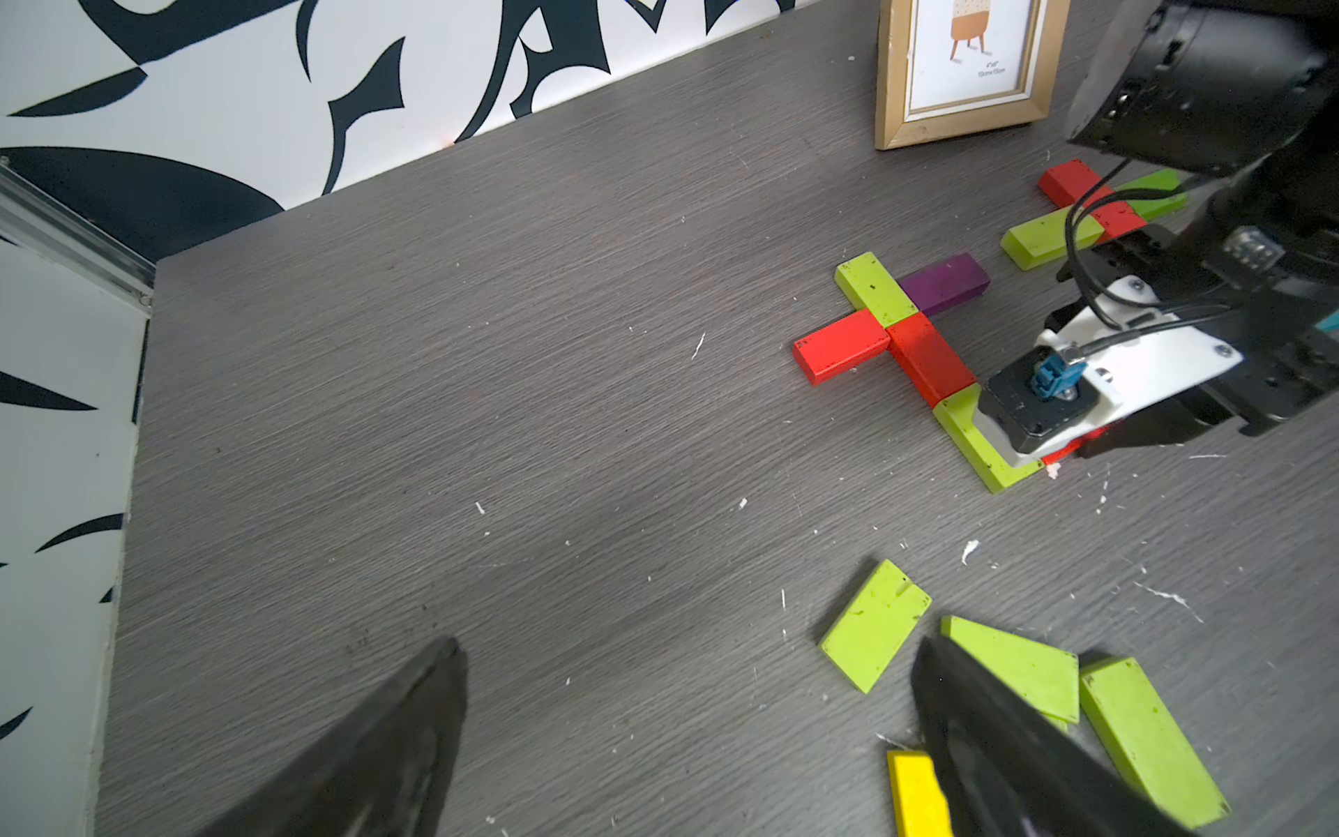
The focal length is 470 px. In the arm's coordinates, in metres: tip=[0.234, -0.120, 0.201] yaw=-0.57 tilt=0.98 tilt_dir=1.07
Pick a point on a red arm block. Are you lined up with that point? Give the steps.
Red arm block: at (840, 353)
Spot straight below the gripper: (718, 676)
Error right in the image ≈ 0.091 m
Error up in the image ≈ 0.181 m
Image right, in the arm's axes = (cos(yaw), sin(yaw)) = (cos(-0.57), sin(-0.57)) = (0.842, -0.540)
Image up, in the arm's axes = (-sin(yaw), cos(yaw)) = (0.540, 0.842)
Move = error right × image right + error up × image up = 0.091 × (0.842, -0.540) + 0.181 × (0.540, 0.842) = (0.174, 0.103) m
Goal = tip + move = (0.234, -0.120) + (0.174, 0.103) = (0.408, -0.017) m
Distance to move = √(0.174² + 0.103²) = 0.202 m
Lined up (within 0.02 m)? 0.202 ≥ 0.02, so no
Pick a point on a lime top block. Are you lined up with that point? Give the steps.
Lime top block: at (872, 291)
Spot straight below the gripper: (718, 676)
Error right in the image ≈ 0.121 m
Error up in the image ≈ 0.227 m
Image right, in the arm's axes = (cos(yaw), sin(yaw)) = (cos(-0.57), sin(-0.57)) = (0.842, -0.540)
Image up, in the arm's axes = (-sin(yaw), cos(yaw)) = (0.540, 0.842)
Move = error right × image right + error up × image up = 0.121 × (0.842, -0.540) + 0.227 × (0.540, 0.842) = (0.224, 0.126) m
Goal = tip + move = (0.234, -0.120) + (0.224, 0.126) = (0.458, 0.006) m
Distance to move = √(0.224² + 0.126²) = 0.257 m
Lined up (within 0.02 m)? 0.257 ≥ 0.02, so no
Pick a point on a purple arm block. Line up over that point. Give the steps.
Purple arm block: at (946, 282)
Spot straight below the gripper: (718, 676)
Error right in the image ≈ 0.174 m
Error up in the image ≈ 0.231 m
Image right, in the arm's axes = (cos(yaw), sin(yaw)) = (cos(-0.57), sin(-0.57)) = (0.842, -0.540)
Image up, in the arm's axes = (-sin(yaw), cos(yaw)) = (0.540, 0.842)
Move = error right × image right + error up × image up = 0.174 × (0.842, -0.540) + 0.231 × (0.540, 0.842) = (0.271, 0.101) m
Goal = tip + move = (0.234, -0.120) + (0.271, 0.101) = (0.505, -0.019) m
Distance to move = √(0.271² + 0.101²) = 0.289 m
Lined up before the move (within 0.02 m)? 0.289 ≥ 0.02, so no
